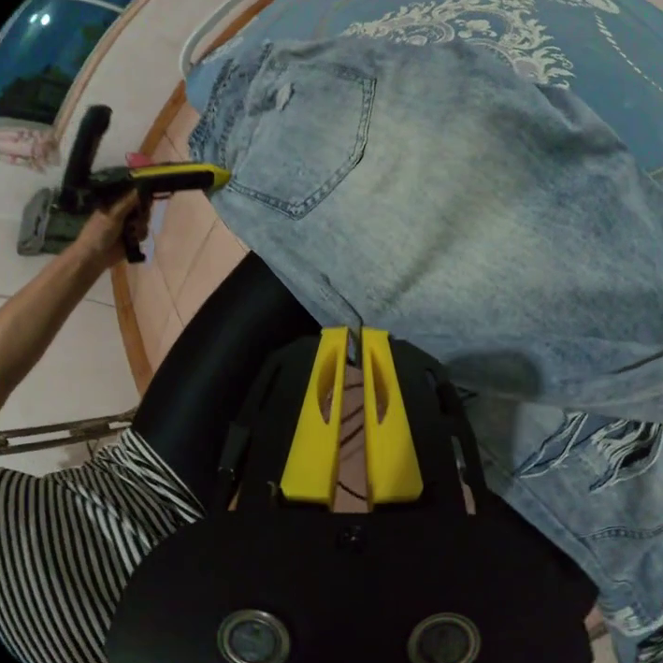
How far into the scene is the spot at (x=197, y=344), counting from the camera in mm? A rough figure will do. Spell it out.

two hundred seventy-three millimetres

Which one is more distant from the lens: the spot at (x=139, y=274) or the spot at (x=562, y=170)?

the spot at (x=139, y=274)

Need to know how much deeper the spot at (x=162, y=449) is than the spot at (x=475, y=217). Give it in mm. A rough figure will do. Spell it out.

eighty millimetres

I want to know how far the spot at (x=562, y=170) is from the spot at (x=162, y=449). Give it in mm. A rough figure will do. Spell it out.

four hundred forty-two millimetres

